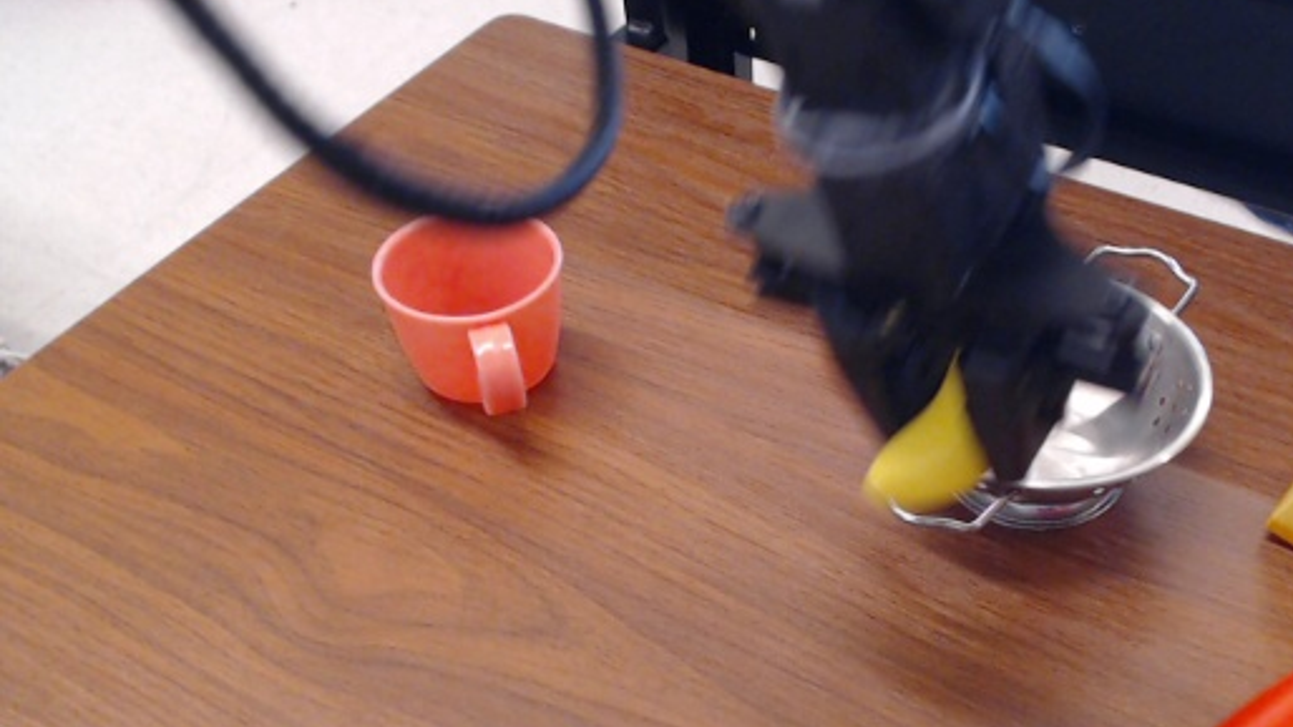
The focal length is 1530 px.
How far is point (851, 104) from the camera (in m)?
0.283
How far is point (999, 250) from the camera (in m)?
0.327
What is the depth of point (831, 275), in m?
0.338
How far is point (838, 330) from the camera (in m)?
0.348
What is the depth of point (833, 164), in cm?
28.8
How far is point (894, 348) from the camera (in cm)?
36.2
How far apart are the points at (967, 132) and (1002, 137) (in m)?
0.028
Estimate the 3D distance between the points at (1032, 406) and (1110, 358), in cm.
2.6
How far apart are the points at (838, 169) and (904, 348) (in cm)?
8.8
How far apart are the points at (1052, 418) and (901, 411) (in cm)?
3.7
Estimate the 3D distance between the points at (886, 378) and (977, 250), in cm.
5.3
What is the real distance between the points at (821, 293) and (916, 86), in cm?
8.2
